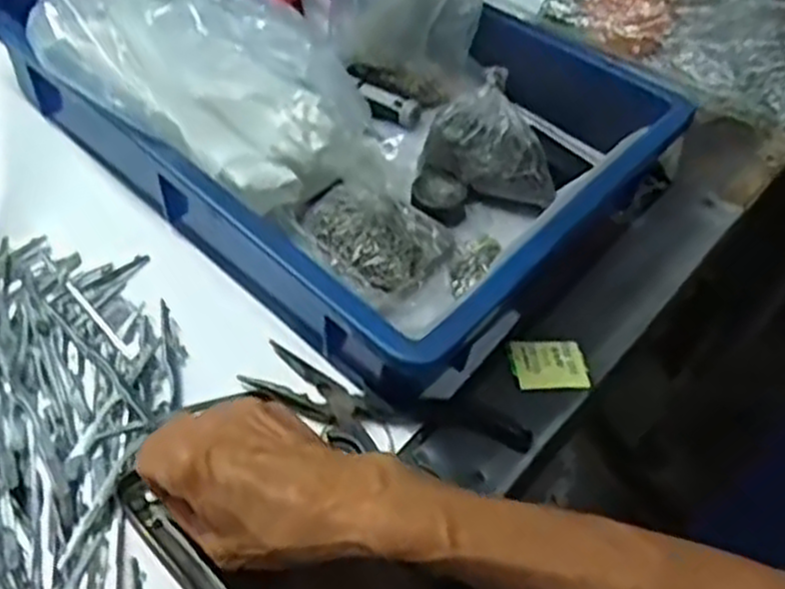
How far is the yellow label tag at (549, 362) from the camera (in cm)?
47.5
